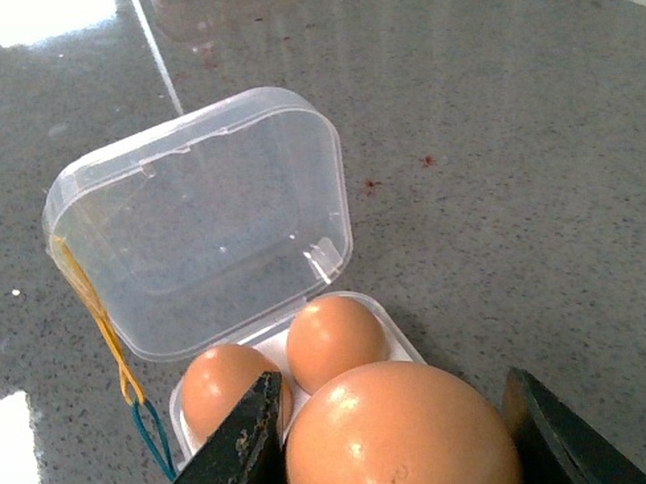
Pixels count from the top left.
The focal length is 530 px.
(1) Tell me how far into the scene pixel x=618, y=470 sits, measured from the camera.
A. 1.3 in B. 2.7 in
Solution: B
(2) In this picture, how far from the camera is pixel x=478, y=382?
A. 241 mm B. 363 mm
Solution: A
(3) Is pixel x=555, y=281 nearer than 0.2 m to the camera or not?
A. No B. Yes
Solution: A
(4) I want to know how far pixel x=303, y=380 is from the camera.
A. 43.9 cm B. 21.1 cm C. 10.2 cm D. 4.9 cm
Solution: B
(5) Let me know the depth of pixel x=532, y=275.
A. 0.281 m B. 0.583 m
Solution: A
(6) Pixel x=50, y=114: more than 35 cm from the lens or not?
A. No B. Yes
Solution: B
